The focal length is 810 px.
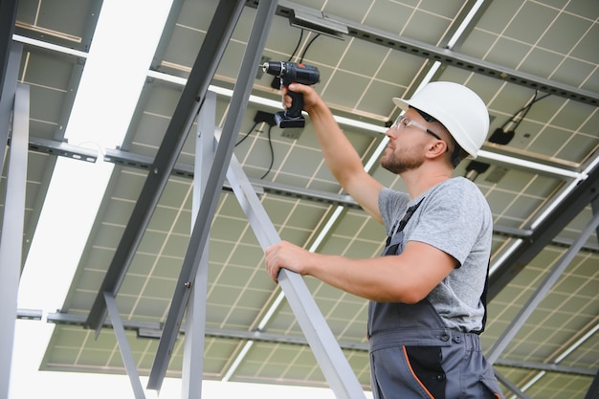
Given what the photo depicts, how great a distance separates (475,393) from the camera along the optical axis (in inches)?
118

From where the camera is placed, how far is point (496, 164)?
798 centimetres

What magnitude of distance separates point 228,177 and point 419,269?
2.74 metres

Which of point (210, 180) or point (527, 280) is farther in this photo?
point (527, 280)

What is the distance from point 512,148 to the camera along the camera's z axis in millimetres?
7961

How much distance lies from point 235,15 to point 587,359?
278 inches

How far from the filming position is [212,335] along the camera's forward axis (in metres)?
8.80

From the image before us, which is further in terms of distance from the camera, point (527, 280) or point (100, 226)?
point (527, 280)

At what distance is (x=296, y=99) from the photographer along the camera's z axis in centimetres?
419

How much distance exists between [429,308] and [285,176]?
15.6ft

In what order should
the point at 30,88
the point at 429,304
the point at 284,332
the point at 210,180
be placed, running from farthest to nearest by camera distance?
the point at 284,332 → the point at 30,88 → the point at 210,180 → the point at 429,304

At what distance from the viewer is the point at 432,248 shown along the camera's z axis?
2896 mm

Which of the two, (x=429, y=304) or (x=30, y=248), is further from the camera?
(x=30, y=248)

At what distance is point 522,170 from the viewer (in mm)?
8125

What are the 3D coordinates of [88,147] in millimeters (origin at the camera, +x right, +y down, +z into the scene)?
(-1806, -442, 6910)

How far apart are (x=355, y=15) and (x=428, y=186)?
346 cm

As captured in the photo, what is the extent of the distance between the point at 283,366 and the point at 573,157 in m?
4.09

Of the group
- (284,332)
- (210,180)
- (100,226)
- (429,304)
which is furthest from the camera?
(284,332)

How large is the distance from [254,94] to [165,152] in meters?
0.93

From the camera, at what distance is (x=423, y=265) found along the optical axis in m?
2.85

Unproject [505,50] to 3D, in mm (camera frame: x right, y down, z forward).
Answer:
(1829, -1324, 7160)

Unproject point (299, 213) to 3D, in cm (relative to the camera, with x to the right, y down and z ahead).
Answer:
(0, 14, 803)

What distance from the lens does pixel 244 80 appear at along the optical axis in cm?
461
